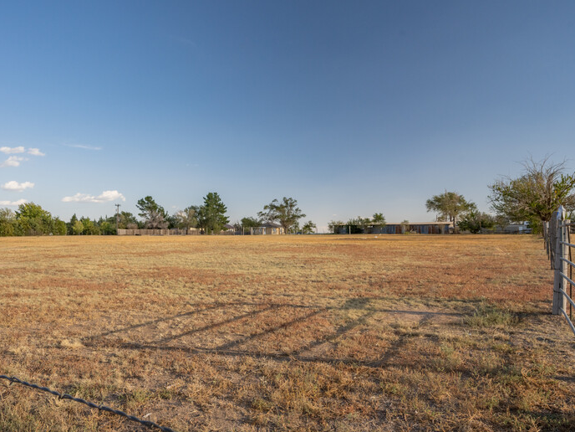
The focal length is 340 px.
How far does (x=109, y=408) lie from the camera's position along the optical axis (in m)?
2.98

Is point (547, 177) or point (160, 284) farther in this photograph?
point (547, 177)

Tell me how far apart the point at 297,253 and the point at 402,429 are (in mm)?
24310

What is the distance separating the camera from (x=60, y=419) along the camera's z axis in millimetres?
3260

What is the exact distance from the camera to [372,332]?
663 centimetres

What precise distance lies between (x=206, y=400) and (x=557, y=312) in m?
7.98

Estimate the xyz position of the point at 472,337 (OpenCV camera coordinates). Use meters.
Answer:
(3.33, 2.23, 6.32)

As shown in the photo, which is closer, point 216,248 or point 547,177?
point 547,177

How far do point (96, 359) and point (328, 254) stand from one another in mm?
21497

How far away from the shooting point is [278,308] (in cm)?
861

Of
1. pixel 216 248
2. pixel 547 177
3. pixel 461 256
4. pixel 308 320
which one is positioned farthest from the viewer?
pixel 216 248

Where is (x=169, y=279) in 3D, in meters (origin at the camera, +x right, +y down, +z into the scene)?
(-4.90, 2.64, 13.39)

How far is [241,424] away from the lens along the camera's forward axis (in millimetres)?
3412

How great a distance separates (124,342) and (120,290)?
551 cm

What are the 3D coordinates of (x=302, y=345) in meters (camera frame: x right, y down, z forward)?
(0.24, 2.30, 5.90)

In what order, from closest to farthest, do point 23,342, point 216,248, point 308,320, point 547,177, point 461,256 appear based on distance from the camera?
1. point 23,342
2. point 308,320
3. point 547,177
4. point 461,256
5. point 216,248

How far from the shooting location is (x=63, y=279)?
13002 mm

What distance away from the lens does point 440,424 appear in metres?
3.49

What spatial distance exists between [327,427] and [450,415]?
53.0 inches

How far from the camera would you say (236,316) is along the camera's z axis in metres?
7.86

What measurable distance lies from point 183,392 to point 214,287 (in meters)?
7.67

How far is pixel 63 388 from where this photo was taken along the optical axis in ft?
13.3

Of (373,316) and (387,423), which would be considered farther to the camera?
(373,316)
